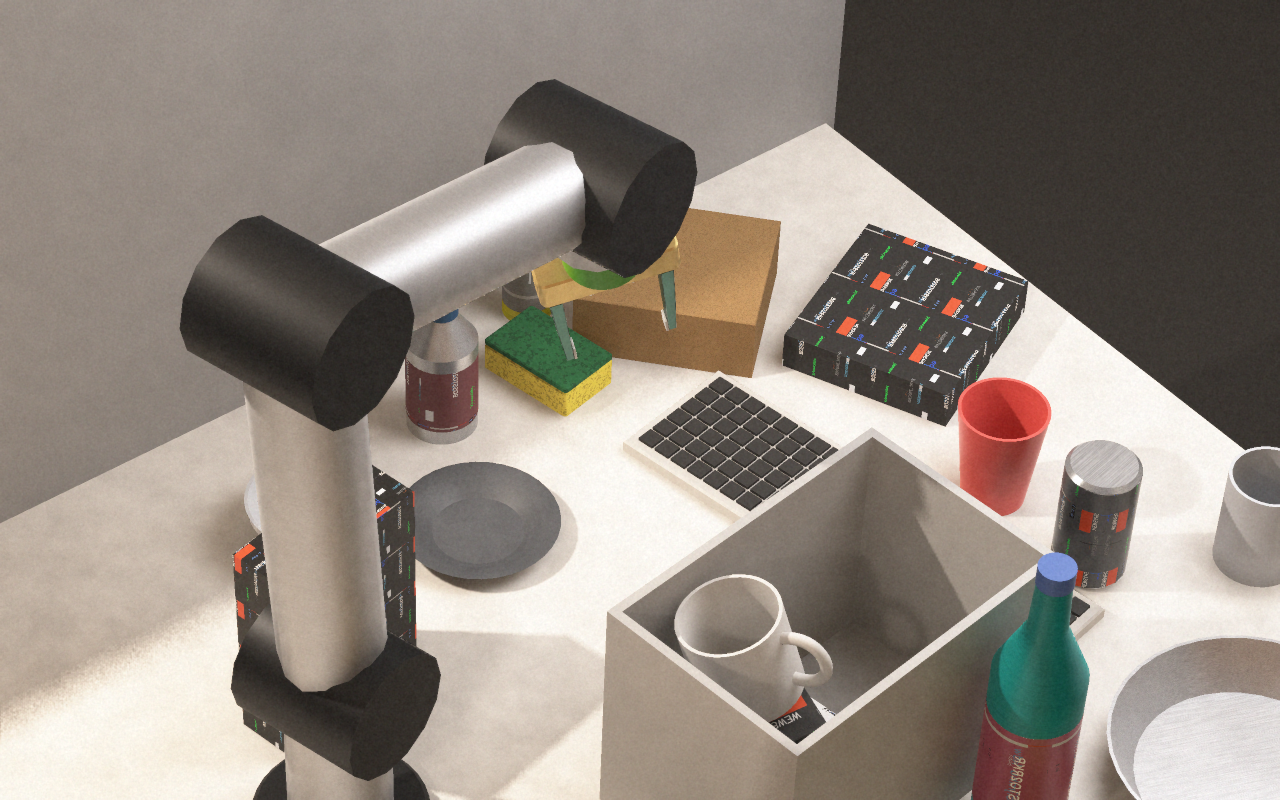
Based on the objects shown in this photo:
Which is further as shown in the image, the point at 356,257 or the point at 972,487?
the point at 972,487

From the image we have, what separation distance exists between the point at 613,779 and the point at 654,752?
81mm

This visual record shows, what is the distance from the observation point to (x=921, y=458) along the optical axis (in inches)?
123.02

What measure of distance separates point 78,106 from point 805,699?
2.455 ft

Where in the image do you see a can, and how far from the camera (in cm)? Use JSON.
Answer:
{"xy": [1097, 510], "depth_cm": 294.4}

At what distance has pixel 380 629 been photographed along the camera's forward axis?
2596mm

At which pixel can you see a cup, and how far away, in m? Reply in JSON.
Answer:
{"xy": [1000, 440], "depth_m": 2.996}

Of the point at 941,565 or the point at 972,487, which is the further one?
the point at 972,487

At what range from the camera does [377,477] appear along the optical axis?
2799 millimetres

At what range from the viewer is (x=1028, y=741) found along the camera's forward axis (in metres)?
2.69

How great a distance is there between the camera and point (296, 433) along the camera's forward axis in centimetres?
240.3

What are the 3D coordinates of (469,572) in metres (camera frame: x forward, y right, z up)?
(2.983, -0.145, -0.147)

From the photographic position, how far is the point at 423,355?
3.05m

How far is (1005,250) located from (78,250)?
170.9 centimetres

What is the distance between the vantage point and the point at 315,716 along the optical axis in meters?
2.61

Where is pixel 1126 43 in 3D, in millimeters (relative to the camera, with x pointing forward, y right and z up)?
(4657, 647, 474)

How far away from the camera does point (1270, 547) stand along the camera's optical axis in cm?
298.9

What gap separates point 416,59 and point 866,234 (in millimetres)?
500

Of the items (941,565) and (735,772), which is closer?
(735,772)
